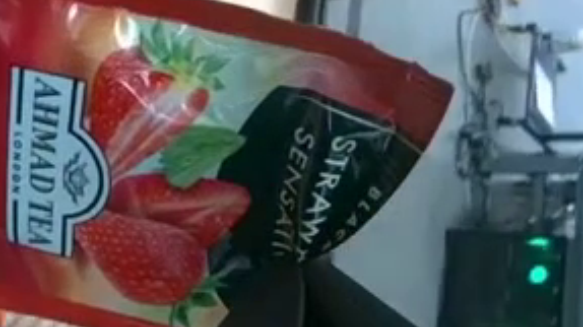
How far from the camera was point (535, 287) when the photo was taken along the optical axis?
100.78 inches

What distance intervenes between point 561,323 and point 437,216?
600mm

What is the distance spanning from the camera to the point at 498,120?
3257mm

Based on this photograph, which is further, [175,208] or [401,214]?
[401,214]

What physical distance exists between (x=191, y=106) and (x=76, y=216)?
0.027 meters

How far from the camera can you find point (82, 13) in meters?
0.095

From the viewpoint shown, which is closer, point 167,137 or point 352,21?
point 167,137

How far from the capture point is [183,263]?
0.338ft

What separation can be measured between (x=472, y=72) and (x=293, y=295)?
309.0cm

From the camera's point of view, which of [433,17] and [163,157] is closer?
[163,157]

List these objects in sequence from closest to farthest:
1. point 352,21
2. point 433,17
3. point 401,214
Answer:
point 352,21
point 401,214
point 433,17

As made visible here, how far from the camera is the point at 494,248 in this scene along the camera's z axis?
8.844 feet

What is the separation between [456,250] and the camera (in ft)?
9.093

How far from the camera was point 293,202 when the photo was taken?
0.326ft

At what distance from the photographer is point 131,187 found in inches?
3.96

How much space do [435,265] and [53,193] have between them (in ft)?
8.945

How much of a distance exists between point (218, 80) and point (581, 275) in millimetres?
2676

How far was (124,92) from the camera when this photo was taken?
0.317 feet

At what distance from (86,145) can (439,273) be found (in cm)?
277.2

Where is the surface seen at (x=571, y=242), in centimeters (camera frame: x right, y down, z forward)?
(104.4, 29.8, 256.0)

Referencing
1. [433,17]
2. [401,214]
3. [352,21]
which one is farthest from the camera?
[433,17]

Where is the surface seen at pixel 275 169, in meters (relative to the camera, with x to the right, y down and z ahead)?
(-0.003, 0.001, 0.098)

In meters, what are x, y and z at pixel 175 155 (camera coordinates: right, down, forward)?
(-0.018, -0.001, 0.098)
